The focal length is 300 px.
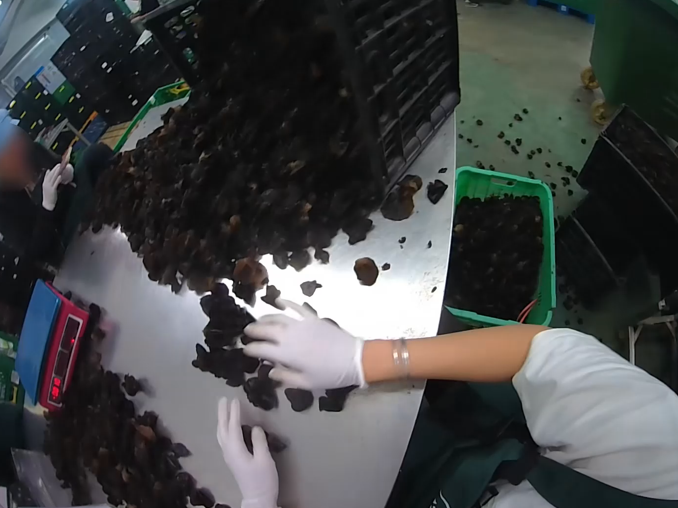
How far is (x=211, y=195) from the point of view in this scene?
478 mm

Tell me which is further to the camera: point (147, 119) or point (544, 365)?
point (147, 119)

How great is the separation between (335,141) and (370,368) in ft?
1.074

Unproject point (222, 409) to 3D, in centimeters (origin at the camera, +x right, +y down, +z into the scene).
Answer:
(-16.3, 22.4, 36.8)

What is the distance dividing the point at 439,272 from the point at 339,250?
15.7 cm

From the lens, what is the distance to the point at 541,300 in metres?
0.877

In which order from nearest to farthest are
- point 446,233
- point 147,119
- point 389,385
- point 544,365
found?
point 544,365, point 389,385, point 446,233, point 147,119

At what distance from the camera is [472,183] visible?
3.642 feet

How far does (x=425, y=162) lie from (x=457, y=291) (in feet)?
2.351

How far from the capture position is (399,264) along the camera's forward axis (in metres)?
0.436

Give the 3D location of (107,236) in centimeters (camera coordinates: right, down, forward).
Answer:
(-65.0, -4.7, 66.6)

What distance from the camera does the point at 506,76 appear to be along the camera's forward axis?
1694 millimetres

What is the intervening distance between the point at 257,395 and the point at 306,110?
44.7 cm

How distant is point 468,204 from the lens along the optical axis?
3.769 feet

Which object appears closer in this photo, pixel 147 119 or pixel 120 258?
pixel 120 258

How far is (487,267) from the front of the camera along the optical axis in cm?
102.5

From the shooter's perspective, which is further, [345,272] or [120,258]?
[120,258]

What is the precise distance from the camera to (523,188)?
1.051 m

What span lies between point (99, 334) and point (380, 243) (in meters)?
0.657

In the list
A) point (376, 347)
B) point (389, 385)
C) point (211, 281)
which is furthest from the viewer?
point (211, 281)

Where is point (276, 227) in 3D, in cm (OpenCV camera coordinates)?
(-9.9, -4.2, 47.3)

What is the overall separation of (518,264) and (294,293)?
90.1 cm

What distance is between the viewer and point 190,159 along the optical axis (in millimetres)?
498
